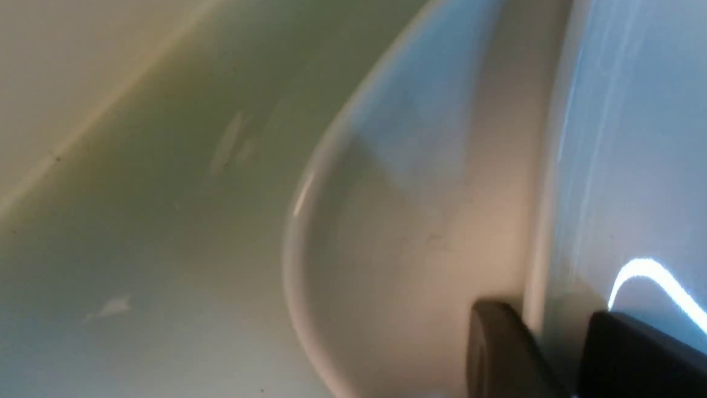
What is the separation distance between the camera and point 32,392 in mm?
118

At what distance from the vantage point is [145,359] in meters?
0.121

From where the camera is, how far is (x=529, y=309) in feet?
0.383

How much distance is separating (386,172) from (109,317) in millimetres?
65

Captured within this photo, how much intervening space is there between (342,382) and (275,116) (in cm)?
5.9

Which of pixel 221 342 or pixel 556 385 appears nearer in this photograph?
pixel 556 385

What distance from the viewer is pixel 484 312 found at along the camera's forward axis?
0.371ft

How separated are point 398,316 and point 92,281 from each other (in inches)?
2.51

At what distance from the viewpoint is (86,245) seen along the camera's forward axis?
111mm

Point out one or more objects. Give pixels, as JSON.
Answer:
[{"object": "plate", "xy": [648, 155]}]

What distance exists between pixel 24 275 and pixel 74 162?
26 mm

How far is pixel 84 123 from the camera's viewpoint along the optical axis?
0.343ft

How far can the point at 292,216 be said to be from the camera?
112mm

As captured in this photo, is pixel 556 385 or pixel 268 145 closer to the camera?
pixel 556 385

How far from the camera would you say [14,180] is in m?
0.105

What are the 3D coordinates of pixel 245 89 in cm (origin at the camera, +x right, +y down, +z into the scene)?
(-2.1, -2.2, 10.9)

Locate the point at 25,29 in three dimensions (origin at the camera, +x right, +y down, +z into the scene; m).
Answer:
(-0.058, -0.030, 0.098)
